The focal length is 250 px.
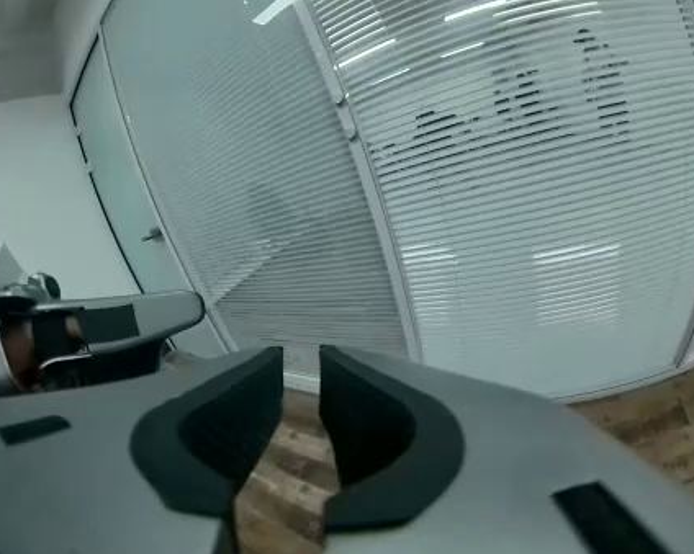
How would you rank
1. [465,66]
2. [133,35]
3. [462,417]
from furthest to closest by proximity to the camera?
[133,35] > [465,66] > [462,417]

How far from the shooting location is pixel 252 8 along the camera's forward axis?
1.592 feet

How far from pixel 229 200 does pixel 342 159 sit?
0.541 m

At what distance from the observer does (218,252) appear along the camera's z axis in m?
1.129

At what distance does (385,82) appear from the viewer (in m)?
0.556

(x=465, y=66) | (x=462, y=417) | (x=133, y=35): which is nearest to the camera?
(x=462, y=417)

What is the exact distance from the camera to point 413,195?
2.297 ft

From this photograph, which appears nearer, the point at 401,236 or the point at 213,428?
the point at 213,428

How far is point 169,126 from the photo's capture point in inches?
32.91

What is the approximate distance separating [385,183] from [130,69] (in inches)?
59.94

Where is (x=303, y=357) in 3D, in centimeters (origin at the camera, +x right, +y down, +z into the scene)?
(-21.7, 42.6, 128.7)

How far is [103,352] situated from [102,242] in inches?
101.73

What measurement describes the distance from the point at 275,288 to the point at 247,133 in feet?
2.215

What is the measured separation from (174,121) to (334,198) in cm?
87.4

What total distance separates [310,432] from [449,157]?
1.398 meters

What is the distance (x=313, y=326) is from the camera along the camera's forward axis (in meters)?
1.134

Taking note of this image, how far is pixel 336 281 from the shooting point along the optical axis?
95.6 cm

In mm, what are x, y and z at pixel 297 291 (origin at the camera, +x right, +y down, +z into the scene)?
(-212, 67, 1057)

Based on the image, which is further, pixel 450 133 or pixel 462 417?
pixel 450 133

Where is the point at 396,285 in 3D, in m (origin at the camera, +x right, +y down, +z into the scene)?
(0.168, 0.029, 0.852)

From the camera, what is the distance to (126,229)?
4.884ft

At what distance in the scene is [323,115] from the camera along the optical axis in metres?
0.644

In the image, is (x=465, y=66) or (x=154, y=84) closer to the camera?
(x=465, y=66)
